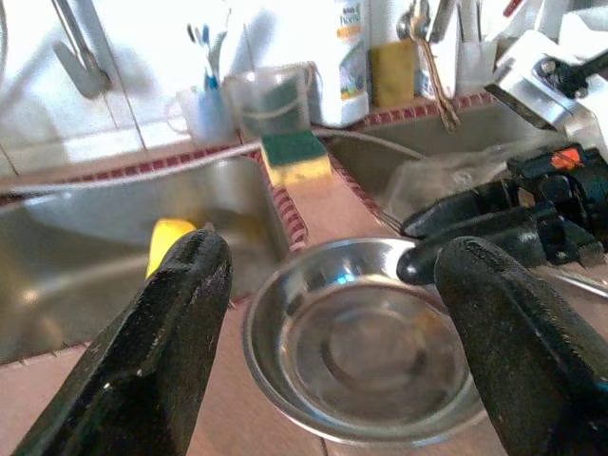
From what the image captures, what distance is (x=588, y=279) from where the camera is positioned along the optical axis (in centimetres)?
23.7

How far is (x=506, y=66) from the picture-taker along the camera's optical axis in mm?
190

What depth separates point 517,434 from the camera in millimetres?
69

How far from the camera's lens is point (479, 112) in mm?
605

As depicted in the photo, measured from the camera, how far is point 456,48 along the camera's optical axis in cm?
56.8

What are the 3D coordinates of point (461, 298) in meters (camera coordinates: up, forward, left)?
(-0.017, 0.091, -0.037)

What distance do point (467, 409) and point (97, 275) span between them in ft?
1.794

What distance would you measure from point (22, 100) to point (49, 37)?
0.313 ft

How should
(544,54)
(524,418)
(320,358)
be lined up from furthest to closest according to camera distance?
(320,358), (544,54), (524,418)

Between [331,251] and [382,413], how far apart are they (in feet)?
0.367

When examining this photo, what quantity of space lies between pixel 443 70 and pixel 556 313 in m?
0.595

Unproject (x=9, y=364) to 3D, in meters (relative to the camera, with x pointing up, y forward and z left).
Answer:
(-0.090, 0.249, 0.193)

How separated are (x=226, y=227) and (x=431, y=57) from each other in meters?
0.401

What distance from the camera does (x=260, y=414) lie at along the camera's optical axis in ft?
0.646

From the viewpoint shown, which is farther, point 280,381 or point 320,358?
point 320,358

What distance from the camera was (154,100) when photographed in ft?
1.846

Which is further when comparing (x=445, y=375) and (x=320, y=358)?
(x=320, y=358)

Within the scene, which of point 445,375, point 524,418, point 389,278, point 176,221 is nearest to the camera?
point 524,418

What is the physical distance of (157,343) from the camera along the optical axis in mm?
61

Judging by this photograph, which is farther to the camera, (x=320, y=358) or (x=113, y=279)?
(x=113, y=279)

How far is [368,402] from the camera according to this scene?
195mm

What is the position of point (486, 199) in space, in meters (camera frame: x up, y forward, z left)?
(0.017, 0.246, -0.116)

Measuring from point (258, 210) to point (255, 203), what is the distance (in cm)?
1.1
